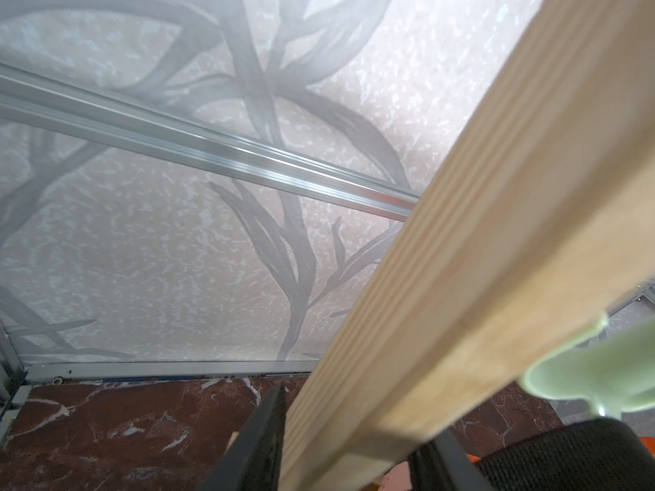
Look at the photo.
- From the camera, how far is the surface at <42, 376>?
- approximately 418 millimetres
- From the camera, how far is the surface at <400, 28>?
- approximately 243 millimetres
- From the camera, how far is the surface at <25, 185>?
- approximately 272 millimetres
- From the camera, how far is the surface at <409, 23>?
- approximately 242 millimetres
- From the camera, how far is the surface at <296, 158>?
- approximately 288 millimetres
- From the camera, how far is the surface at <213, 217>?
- approximately 333 millimetres
